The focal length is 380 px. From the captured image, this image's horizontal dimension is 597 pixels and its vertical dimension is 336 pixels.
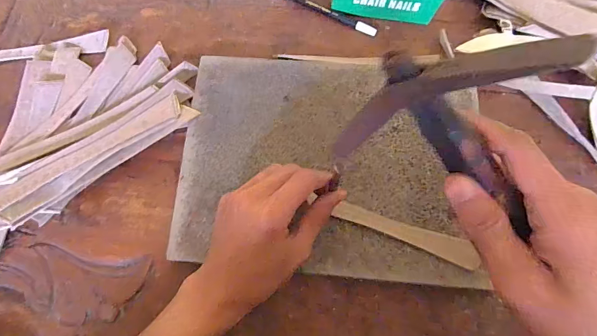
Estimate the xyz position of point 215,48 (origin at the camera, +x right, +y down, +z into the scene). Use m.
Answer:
(-0.095, -0.137, 0.415)

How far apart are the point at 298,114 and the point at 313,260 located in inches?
5.69

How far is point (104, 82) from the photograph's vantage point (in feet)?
1.247

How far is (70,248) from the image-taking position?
33.9 centimetres

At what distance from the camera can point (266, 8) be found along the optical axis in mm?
438

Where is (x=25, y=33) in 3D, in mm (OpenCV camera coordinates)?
(-314, -155, 400)

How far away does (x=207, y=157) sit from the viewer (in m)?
0.358

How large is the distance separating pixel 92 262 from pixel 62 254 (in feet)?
0.096

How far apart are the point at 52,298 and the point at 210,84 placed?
245 millimetres

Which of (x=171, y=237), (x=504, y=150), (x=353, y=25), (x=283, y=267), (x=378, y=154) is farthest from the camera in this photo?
(x=353, y=25)

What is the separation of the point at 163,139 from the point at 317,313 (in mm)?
221

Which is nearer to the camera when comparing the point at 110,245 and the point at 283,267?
the point at 283,267

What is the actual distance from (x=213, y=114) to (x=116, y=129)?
0.314ft

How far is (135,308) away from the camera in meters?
0.329

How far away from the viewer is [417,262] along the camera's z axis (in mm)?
343

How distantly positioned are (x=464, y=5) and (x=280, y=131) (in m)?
0.280

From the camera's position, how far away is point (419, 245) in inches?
13.59

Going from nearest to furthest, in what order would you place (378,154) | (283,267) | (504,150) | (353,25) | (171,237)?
1. (504,150)
2. (283,267)
3. (171,237)
4. (378,154)
5. (353,25)

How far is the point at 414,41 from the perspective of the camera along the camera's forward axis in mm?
435

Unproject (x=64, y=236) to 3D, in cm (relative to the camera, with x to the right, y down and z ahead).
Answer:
(-21.9, 6.3, 34.1)

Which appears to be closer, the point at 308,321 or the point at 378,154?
the point at 308,321

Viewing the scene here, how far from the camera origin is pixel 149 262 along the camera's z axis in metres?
0.340

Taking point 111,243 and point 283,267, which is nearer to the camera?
point 283,267
